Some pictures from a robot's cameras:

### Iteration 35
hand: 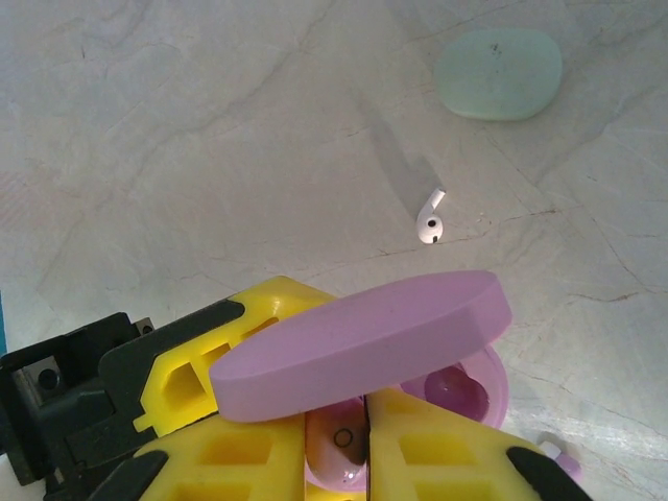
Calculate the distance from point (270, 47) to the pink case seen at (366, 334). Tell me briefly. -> About 27.8 cm, straight-line.
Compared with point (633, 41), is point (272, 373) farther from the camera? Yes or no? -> No
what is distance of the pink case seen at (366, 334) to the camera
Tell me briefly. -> About 6.6 cm from the camera.

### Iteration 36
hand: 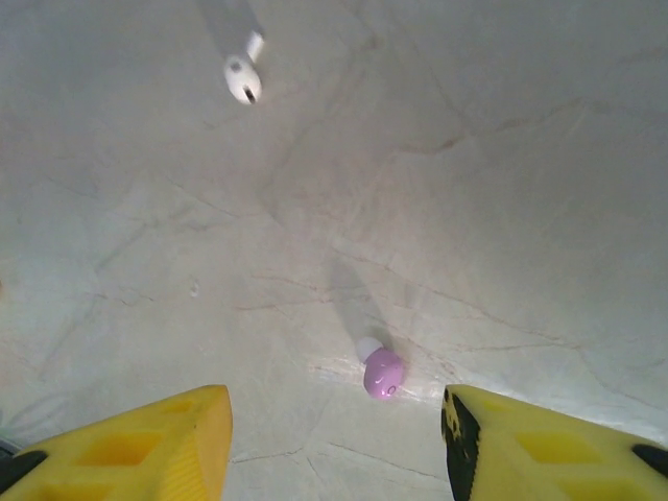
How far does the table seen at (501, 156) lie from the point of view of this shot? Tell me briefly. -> Roughly 15.3 cm from the viewpoint.
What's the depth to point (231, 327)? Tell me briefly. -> Its depth is about 22.7 cm.
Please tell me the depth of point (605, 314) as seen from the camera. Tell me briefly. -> The camera is 14.2 cm from point (605, 314).

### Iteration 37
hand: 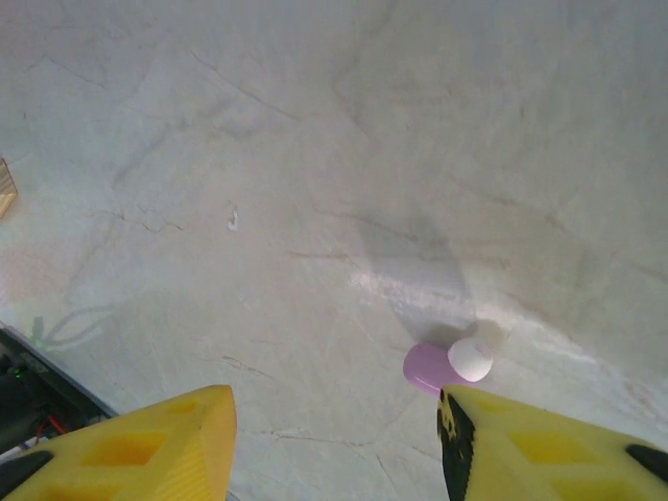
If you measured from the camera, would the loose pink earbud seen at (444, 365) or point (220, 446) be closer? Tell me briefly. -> Closer: point (220, 446)
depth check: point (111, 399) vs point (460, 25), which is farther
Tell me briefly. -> I'd go with point (111, 399).

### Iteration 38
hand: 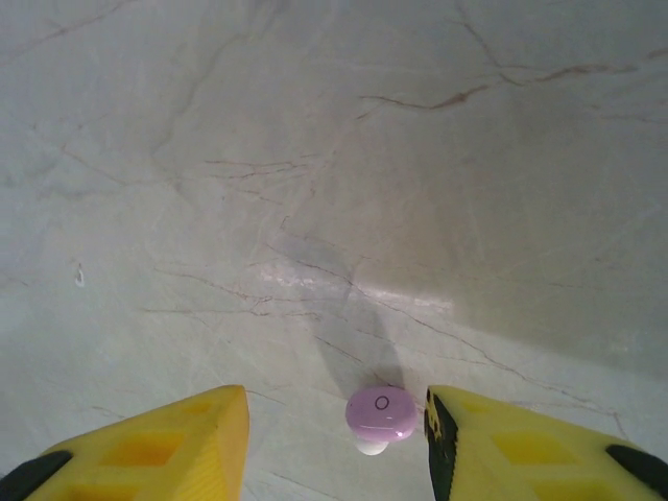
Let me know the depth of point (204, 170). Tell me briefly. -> 12.7 cm from the camera.
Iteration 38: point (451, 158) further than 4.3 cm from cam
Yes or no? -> Yes
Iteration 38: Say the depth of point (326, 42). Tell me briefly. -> Looks like 10.1 cm.
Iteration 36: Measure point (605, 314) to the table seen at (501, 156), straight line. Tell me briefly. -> About 6.7 cm apart.
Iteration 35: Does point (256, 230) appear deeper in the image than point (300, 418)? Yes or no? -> Yes
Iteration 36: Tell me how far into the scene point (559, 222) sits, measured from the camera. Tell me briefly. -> Somewhere near 14.6 cm.
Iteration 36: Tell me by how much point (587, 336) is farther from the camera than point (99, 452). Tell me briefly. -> 7.8 cm farther.
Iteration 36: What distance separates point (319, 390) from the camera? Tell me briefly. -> 20.3 cm or so.
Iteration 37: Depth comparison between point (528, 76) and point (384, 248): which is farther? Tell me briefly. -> Point (384, 248) is more distant.
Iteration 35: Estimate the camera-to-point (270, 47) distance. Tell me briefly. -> 28.9 cm.
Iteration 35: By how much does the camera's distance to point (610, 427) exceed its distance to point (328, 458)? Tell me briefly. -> That's about 12.9 cm.
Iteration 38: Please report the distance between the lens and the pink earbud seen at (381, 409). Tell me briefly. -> I'd estimate 12.1 cm.
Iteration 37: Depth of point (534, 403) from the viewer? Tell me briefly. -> I'd say 11.8 cm.
